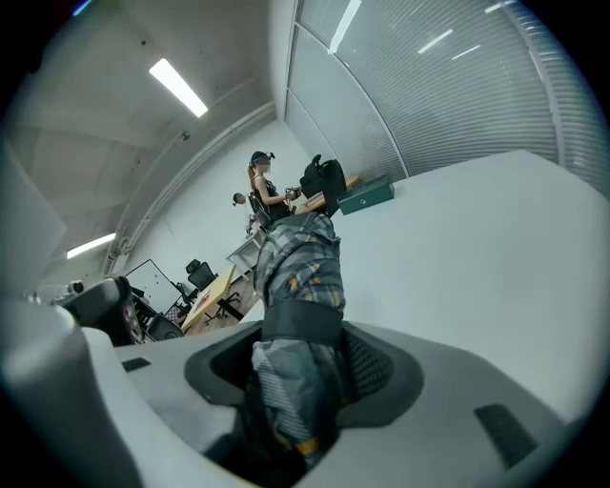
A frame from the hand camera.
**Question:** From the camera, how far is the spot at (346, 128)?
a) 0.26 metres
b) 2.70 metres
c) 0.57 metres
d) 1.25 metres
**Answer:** d

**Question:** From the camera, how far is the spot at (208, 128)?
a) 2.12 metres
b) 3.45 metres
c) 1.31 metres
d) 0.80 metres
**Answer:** a

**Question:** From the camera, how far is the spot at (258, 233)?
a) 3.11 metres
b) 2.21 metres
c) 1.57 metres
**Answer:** a

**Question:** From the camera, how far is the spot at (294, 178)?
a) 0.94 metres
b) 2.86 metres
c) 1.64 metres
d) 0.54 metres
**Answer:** b

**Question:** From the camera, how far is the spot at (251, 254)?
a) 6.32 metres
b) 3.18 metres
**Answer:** b

